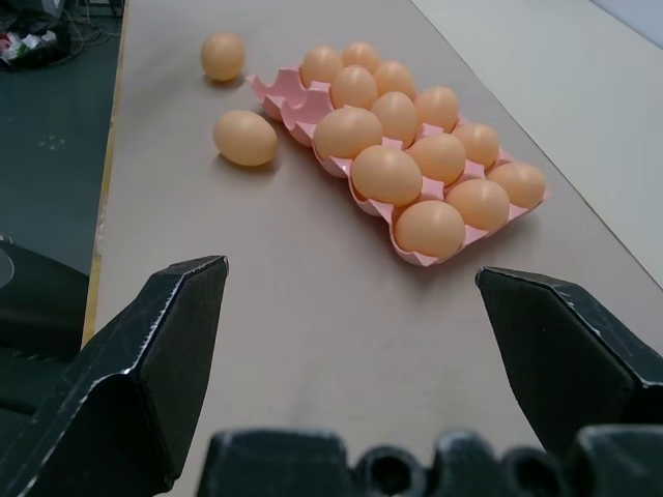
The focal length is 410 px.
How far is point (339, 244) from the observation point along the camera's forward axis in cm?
27.6

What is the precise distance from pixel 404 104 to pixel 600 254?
18.5 cm

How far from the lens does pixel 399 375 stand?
0.717 feet

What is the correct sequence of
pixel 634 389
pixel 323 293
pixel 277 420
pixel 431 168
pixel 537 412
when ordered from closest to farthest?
1. pixel 634 389
2. pixel 537 412
3. pixel 277 420
4. pixel 323 293
5. pixel 431 168

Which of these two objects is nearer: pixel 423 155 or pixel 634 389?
pixel 634 389

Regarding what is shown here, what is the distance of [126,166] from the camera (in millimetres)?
297

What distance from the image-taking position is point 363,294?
0.251 metres

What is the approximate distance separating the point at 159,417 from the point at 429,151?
0.264 m

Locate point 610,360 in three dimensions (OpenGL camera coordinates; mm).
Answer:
(43, -17, -61)

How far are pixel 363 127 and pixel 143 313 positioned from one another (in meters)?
0.242

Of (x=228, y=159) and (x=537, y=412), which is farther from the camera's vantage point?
(x=228, y=159)

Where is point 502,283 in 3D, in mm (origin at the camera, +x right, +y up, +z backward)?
(40, -8, -92)

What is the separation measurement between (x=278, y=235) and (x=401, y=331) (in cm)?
10.1

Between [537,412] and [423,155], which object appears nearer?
[537,412]

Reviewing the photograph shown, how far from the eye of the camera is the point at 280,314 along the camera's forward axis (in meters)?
0.234

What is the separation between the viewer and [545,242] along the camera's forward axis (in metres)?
0.302

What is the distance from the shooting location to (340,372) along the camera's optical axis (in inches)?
8.48

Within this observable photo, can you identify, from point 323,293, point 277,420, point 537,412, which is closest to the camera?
point 537,412

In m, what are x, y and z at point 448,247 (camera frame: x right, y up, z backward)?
(0.073, -0.001, -0.244)

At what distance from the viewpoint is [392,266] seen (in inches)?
10.61

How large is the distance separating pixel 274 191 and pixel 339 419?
0.168 meters

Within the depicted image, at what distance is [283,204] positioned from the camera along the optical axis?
293 mm

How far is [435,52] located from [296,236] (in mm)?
353
